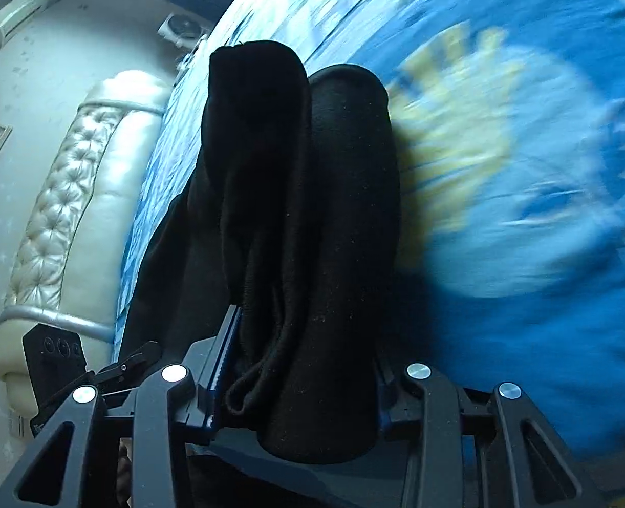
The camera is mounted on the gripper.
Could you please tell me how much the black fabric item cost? I'm sorry, but I can't tell its price from the photo.
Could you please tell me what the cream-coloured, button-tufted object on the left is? It looks like the padded headboard of a bed.
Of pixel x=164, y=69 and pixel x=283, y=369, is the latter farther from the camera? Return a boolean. false
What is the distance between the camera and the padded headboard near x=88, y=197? approximately 118.2 centimeters
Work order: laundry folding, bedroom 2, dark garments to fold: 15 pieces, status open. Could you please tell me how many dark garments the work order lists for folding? 15 pieces
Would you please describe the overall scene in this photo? A gripper with dark jaws is holding a bundle of folded black fabric over a bed. The bed is covered with a bright blue patterned sheet, and a cream padded headboard stands against a pale wall on the left.
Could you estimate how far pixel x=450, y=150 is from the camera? approximately 12.0 centimeters
